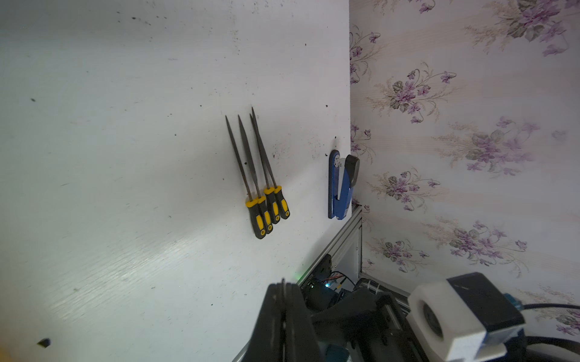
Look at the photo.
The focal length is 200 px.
Can you estimate how long the blue stapler is, in meters? Roughly is fine. Reply in plain English. The length of the blue stapler is about 0.14 m.
Estimate, in the real 3D scene, the distance from the blue stapler near (x=343, y=167) to the blade near (x=226, y=116). In meters, please. Roughly is fine. Reply in plain English. Taking depth into account, the blue stapler near (x=343, y=167) and the blade near (x=226, y=116) are 0.30 m apart.
I'd like to know the width of the blue stapler. In meters, please. Roughly is fine. Reply in plain English. Width-wise, the blue stapler comes in at 0.06 m.
Which of the two, the blue stapler or the blade near (x=226, y=116), is further from the camera? Reply in plain English. Seen from the camera, of the blue stapler and the blade near (x=226, y=116) the further one is the blue stapler.
